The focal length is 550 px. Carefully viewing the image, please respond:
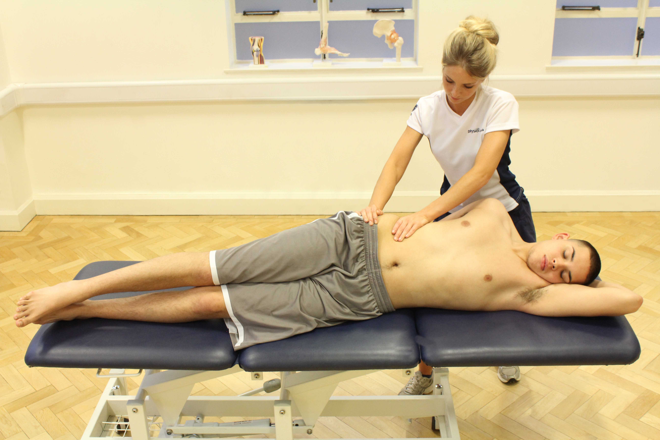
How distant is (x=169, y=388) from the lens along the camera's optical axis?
1.50 metres

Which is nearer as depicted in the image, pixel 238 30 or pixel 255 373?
pixel 255 373

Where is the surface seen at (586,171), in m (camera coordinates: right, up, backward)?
(1.58, 0.30, -3.37)

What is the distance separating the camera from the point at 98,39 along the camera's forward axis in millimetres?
3217

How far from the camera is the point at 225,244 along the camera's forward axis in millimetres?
3098

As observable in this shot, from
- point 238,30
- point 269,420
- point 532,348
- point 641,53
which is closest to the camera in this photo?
point 532,348

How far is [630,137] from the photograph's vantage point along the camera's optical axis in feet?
10.8

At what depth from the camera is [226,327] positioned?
1.55 m

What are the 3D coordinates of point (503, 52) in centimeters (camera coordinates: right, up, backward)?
(99, 96, -313)

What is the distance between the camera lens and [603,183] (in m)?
3.40

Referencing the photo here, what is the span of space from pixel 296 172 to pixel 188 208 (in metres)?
0.74

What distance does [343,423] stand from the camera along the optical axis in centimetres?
187

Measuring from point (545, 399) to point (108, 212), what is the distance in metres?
2.82

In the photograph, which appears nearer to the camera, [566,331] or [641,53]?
[566,331]

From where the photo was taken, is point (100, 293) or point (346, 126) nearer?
point (100, 293)

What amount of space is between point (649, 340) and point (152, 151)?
2.85 meters

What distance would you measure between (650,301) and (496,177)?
120 centimetres

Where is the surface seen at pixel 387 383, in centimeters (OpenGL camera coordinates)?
(21, -61, -206)

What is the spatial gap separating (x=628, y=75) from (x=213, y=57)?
2393 millimetres

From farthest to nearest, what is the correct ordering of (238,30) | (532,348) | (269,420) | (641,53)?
(238,30) > (641,53) > (269,420) > (532,348)

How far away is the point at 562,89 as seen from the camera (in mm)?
3156

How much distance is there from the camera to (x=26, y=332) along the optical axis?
2.34 meters

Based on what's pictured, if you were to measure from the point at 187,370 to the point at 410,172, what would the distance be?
221cm
